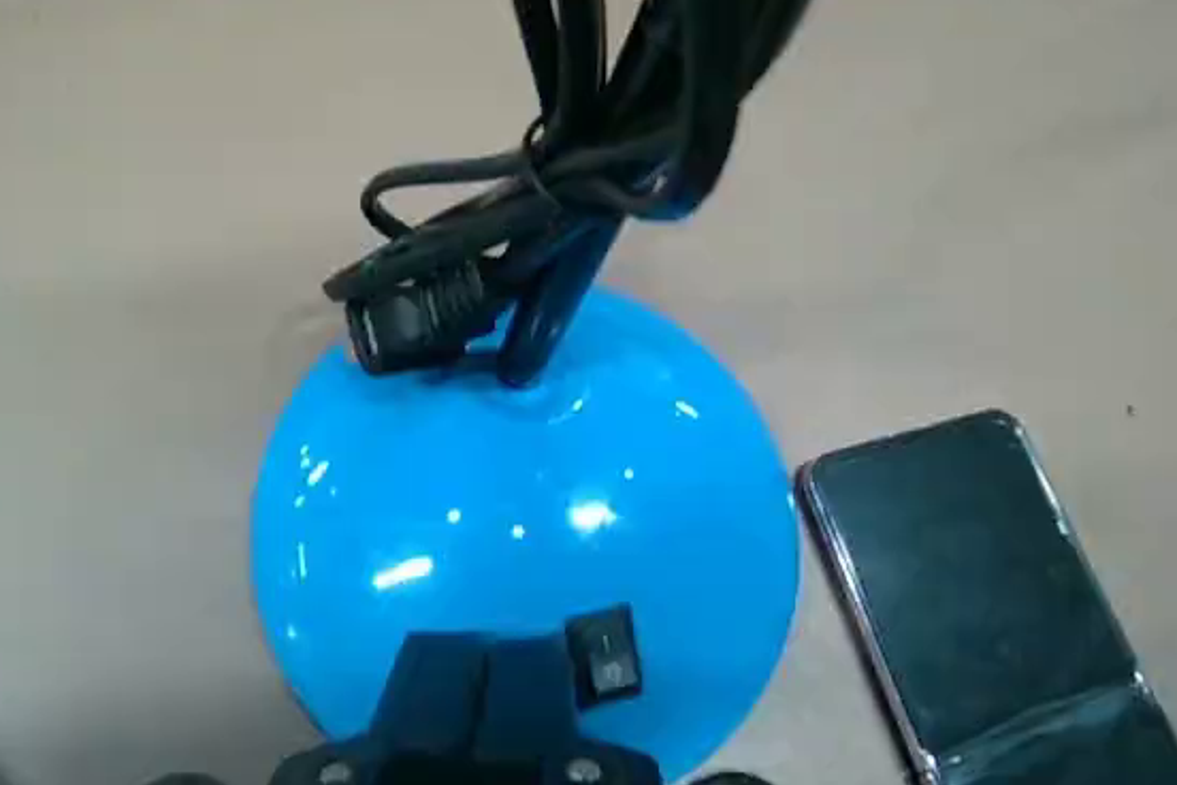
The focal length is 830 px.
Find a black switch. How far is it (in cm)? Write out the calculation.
Position in the image: (606, 655)
Opposite edges: (595, 611), (613, 701)
Apparent span = √((613 - 595)² + (701 - 611)²) = 92 px
Real span ≈ 1.9 cm
Depth = focal length × real span / apparent span = 830 × 1.9 / 92 = 17.1 cm
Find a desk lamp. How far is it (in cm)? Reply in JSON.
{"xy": [534, 519], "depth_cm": 21.3}
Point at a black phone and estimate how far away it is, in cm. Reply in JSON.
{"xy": [977, 651], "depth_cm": 21.8}
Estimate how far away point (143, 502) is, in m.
0.201
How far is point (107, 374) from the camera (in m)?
0.210
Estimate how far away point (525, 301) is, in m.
0.164
